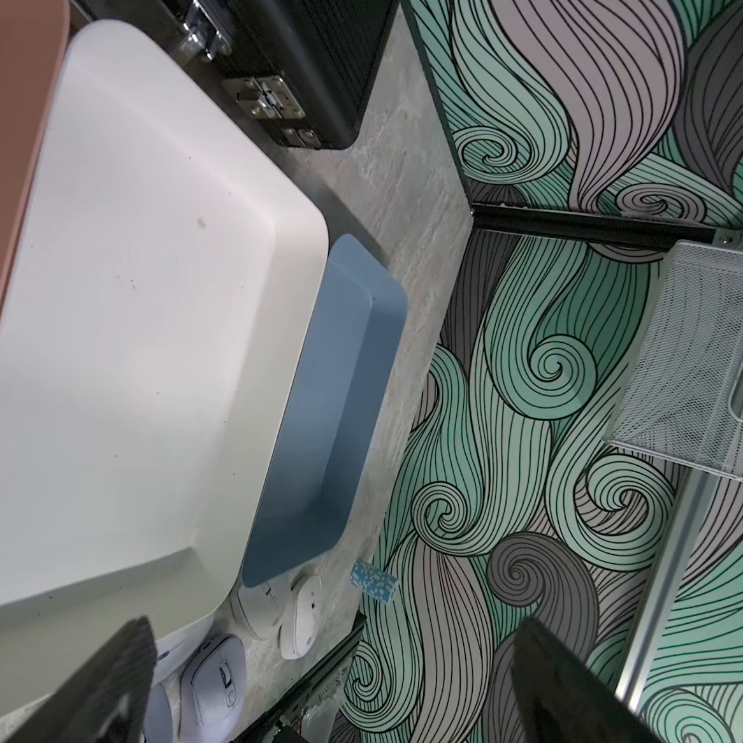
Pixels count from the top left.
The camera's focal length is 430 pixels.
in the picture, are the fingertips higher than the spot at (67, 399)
no
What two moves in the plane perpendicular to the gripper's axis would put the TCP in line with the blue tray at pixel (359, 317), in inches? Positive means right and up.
(1.1, -2.1)
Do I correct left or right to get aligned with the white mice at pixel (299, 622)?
left
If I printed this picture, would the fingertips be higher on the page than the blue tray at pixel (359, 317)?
no
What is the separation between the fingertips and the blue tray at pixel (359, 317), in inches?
15.1
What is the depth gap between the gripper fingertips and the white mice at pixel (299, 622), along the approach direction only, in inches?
10.4
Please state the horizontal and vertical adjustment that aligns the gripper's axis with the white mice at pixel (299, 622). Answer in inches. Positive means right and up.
(-1.5, -14.1)
